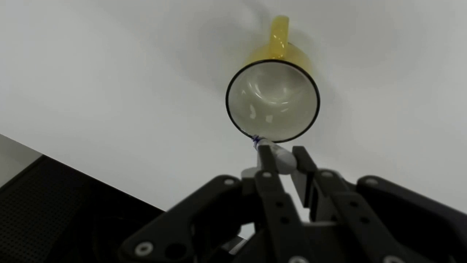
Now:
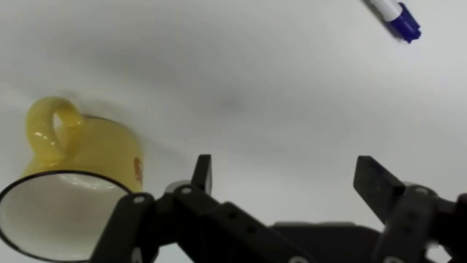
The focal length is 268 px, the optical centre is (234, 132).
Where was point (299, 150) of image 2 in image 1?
[447, 119]
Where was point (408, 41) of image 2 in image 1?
out of view
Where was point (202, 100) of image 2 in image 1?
[376, 46]
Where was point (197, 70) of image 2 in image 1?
[384, 17]
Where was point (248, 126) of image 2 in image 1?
[406, 81]
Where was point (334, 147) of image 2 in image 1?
out of view
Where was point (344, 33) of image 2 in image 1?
out of view
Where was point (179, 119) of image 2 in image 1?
[349, 58]
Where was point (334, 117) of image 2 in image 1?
out of view
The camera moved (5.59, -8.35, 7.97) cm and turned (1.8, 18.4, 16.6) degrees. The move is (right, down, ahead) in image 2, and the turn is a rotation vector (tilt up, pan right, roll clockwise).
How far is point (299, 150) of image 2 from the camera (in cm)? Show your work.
Same point in image 1: (447, 119)
Lens distortion: small
With the camera's turn undone = (447, 119) rotated by (-1.8, -18.4, -16.6) degrees = (324, 90)
Disparity in y = 90 - 150 = -60 px
Pixels from centre = 90 - 132 = -42 px
Depth = (focal length * move down - pixels from centre * move ahead) / disparity = (268 * (-8.35) - (-42) * 7.97) / (-60) = (-2237.8 - (-334.74)) / (-60) = -1903.06 / (-60) = 31.7 cm
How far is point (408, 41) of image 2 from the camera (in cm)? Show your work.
Same point in image 1: out of view, so can't triangulate
Depth ≈ 26.4 cm
